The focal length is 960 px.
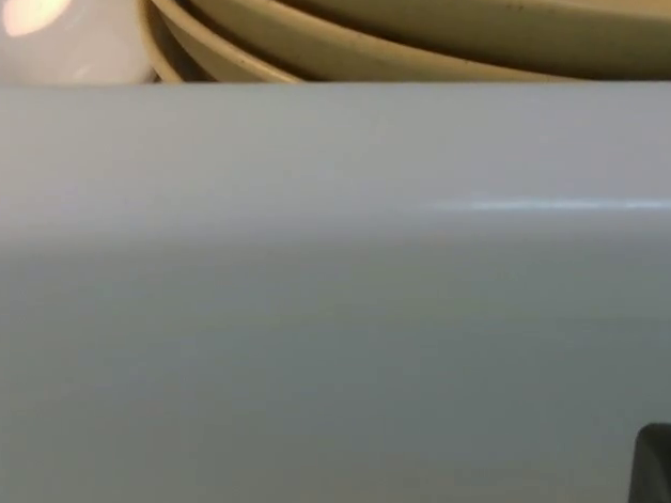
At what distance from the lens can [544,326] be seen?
158 millimetres

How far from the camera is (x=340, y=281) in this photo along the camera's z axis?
143 mm

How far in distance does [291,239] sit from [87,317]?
3.5cm

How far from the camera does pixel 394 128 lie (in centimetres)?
14.4

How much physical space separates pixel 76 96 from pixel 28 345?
0.039 meters

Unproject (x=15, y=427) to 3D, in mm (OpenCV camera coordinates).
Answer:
(-56, 31, 171)

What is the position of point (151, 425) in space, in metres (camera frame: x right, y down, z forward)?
(-0.033, 0.032, 0.175)

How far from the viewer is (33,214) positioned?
0.425ft

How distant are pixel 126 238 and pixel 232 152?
2.0 cm

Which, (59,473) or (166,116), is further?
(59,473)

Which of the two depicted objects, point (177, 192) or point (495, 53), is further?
point (495, 53)

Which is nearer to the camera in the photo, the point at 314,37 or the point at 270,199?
the point at 270,199

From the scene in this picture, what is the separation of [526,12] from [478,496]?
10.3 centimetres

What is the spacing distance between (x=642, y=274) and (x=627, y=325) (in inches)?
0.57

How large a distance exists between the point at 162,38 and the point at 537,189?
0.138 m

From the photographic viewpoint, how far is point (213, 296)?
0.144 meters

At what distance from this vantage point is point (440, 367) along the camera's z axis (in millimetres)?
167

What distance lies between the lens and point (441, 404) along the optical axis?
0.178m

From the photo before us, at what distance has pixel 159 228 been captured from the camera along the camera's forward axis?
13.2 centimetres

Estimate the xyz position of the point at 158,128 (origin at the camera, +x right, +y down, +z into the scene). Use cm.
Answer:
(-2.6, -1.8, 14.2)

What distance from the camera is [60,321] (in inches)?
5.77
